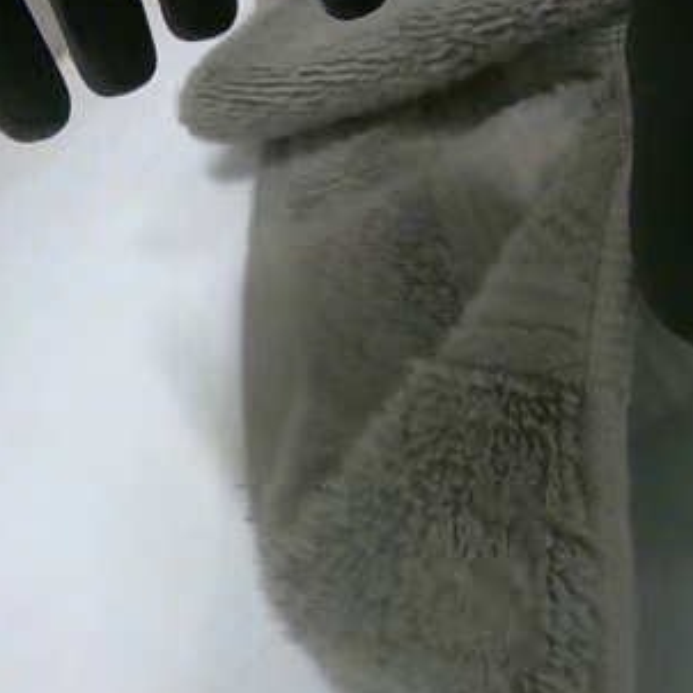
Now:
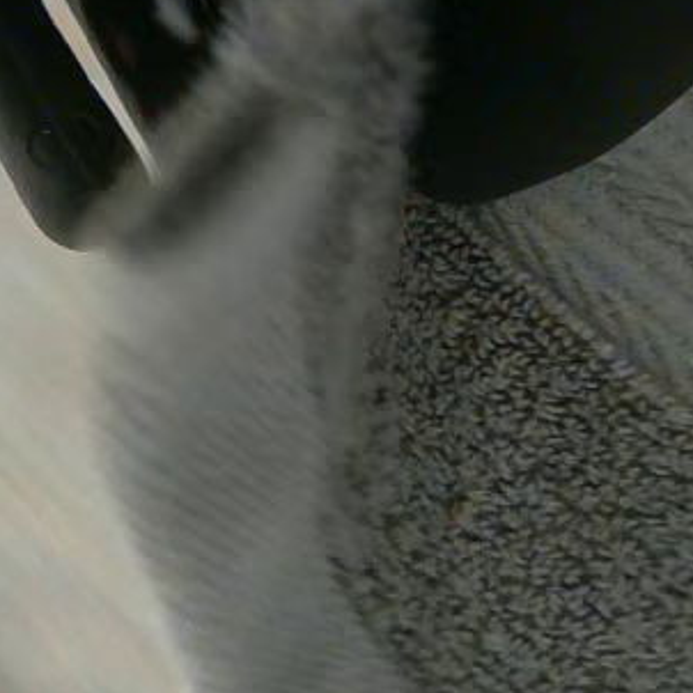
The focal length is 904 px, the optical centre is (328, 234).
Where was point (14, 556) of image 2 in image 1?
out of view
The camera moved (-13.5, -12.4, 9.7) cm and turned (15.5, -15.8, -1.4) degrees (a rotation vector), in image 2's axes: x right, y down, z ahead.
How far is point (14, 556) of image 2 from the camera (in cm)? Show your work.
In image 1: out of view, so can't triangulate
Depth ≈ 54.6 cm
